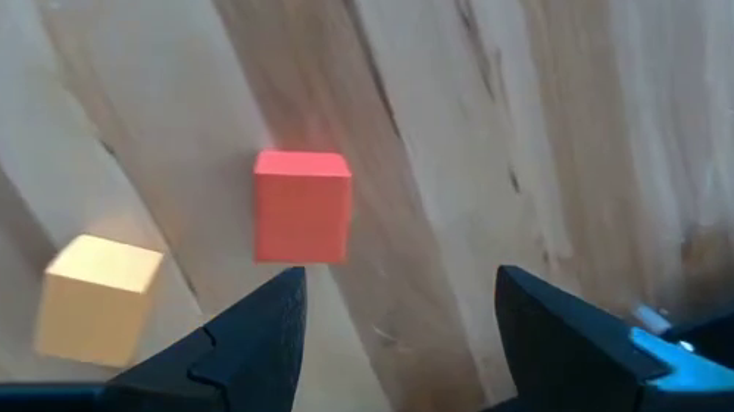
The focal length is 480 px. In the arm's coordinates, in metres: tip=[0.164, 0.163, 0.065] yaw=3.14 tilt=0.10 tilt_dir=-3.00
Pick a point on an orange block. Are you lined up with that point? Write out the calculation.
Orange block: pixel (300, 178)
Where the gripper would land: (370, 189)
Offset right in the image: about -0.024 m
Offset up in the image: about 0.014 m
Image right, in the arm's axes = (cos(yaw), sin(yaw)) = (cos(3.14), sin(3.14)) = (-1.000, 0.002)
Image up, in the arm's axes = (-sin(yaw), cos(yaw)) = (-0.002, -1.000)
Move = offset right * image right + offset up * image up = -0.024 * (-1.000, 0.002) + 0.014 * (-0.002, -1.000) = (0.024, -0.014) m
Target = tip + move = (0.164, 0.163) + (0.024, -0.014) = (0.188, 0.149) m
Length of the move = sqrt(0.024^2 + (-0.014)^2) = 0.028 m
Lined up (within 0.02 m)? 0.028 >= 0.02, so no
